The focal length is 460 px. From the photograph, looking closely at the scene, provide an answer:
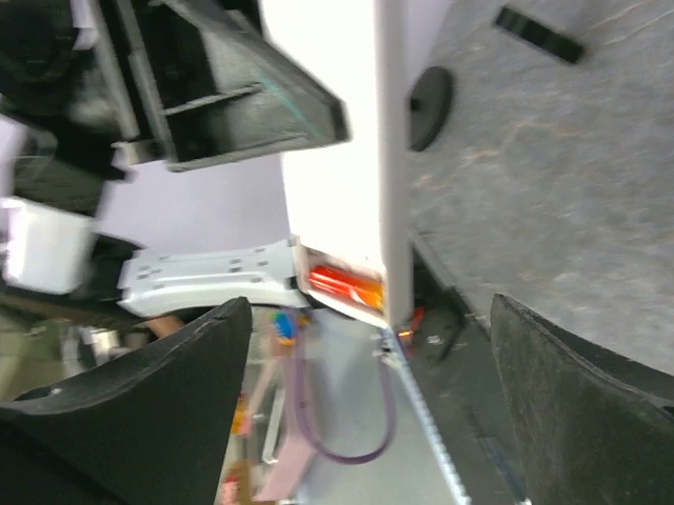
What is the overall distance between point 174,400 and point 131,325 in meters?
0.484

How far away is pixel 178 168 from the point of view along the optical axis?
19.4 cm

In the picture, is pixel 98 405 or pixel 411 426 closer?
pixel 98 405

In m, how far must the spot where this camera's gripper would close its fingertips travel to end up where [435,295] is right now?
0.353

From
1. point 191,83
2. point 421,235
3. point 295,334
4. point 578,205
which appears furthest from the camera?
point 295,334

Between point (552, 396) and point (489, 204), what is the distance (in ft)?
1.244

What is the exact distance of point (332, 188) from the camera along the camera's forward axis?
0.170 m

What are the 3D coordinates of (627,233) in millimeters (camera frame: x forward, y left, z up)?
(296, -200, 13)

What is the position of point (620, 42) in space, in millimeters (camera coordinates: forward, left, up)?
(331, -219, 162)

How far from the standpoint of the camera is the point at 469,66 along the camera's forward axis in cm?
53.3

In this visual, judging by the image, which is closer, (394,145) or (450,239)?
(394,145)

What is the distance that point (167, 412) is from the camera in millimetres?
89

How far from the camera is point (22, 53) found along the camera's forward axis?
227 millimetres

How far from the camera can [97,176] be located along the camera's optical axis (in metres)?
0.294

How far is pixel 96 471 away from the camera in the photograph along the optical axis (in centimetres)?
6.7

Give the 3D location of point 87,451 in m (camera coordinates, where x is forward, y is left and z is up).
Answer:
(0.066, 0.034, -0.028)

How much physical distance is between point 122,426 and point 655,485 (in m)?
0.079

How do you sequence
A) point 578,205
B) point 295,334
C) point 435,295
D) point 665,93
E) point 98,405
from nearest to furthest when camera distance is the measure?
point 98,405 → point 665,93 → point 578,205 → point 435,295 → point 295,334

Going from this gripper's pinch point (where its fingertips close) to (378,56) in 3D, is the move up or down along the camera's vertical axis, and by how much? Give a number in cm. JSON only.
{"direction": "up", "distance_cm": 7.7}

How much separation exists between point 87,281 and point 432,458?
399mm

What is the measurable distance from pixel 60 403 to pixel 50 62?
0.229m

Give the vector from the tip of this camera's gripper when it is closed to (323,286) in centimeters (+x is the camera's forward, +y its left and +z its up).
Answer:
(4.6, 1.6, 0.3)

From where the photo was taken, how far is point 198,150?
7.74 inches

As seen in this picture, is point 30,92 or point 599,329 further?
point 599,329

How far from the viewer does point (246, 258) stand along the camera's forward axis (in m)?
0.488

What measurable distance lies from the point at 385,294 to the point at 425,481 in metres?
0.354

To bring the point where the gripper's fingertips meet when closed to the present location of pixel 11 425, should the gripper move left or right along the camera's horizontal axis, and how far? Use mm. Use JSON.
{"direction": "left", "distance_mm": 46}
